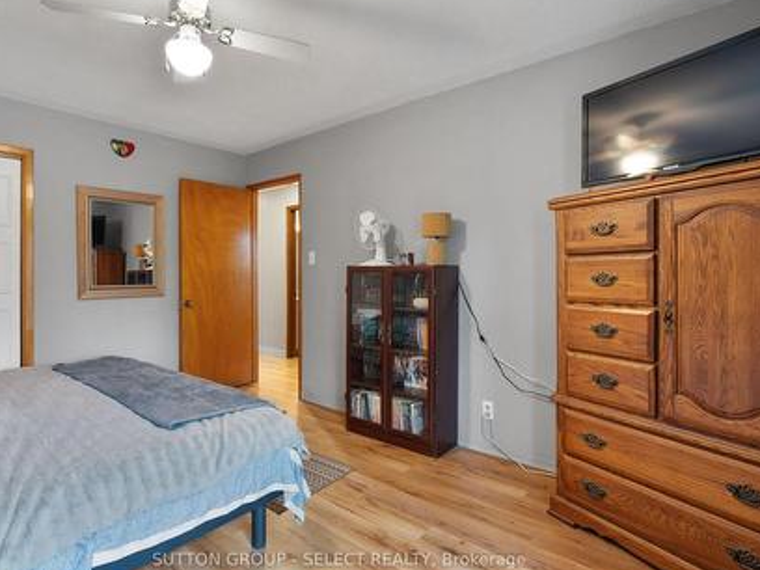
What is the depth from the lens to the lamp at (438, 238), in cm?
280.9
